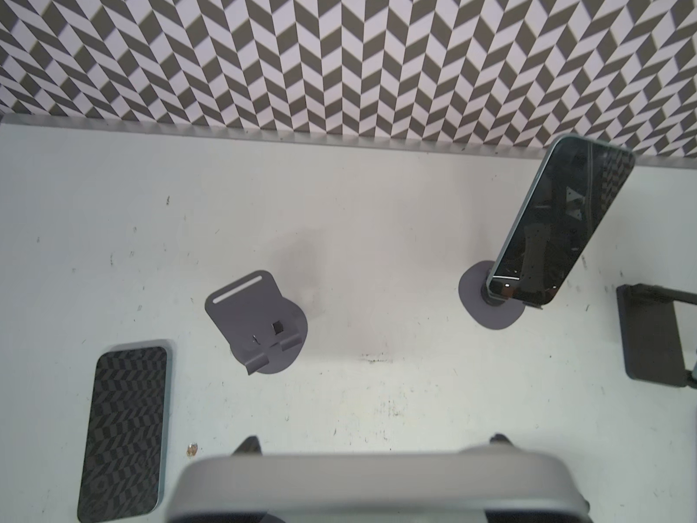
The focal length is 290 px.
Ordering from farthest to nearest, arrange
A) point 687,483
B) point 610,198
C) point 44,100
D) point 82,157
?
point 44,100, point 82,157, point 687,483, point 610,198

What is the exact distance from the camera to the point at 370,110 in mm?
446

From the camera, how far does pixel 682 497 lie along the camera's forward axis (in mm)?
276

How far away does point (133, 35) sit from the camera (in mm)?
382

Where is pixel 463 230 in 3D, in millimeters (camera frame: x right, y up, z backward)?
(161, 39, -401)

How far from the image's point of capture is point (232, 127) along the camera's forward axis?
483 mm

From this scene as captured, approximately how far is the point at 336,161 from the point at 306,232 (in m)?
0.12

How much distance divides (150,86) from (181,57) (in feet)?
0.23

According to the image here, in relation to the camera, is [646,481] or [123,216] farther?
[123,216]

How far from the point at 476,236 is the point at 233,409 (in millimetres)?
362

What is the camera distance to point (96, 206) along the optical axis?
402mm

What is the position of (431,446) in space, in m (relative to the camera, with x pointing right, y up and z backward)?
(0.089, -0.185, -0.296)

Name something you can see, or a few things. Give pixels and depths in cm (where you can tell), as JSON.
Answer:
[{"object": "flat phone", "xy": [123, 430], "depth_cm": 29.5}, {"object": "held phone", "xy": [367, 489]}, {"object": "empty stand", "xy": [252, 317], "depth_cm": 25.8}]

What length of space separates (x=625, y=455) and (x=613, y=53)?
441 millimetres

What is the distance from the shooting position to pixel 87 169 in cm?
42.4

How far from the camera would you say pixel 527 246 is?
0.28 meters

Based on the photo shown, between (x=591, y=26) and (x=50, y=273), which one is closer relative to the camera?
(x=591, y=26)

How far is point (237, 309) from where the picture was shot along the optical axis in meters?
0.25
